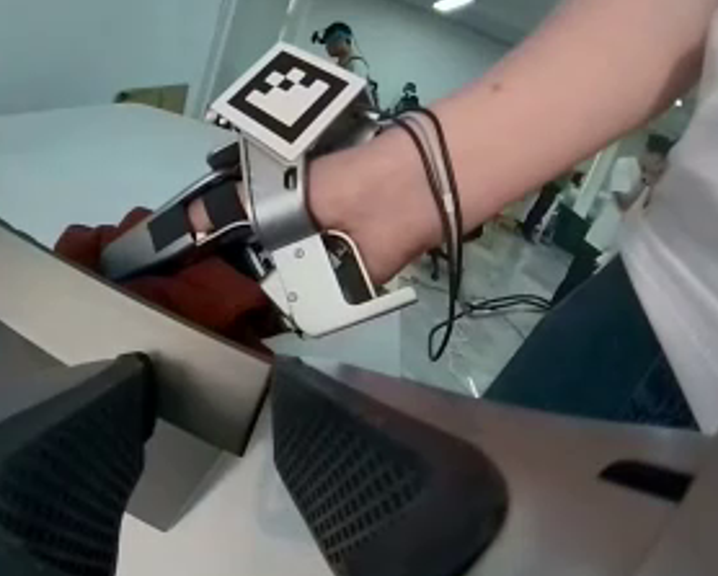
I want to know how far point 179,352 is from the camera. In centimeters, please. 10.0 centimeters
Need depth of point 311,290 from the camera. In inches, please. 7.6 inches
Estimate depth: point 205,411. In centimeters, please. 10.3 centimeters
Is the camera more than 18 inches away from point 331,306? No
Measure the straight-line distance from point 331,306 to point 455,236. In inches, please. 2.8 inches
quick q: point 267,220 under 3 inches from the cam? No
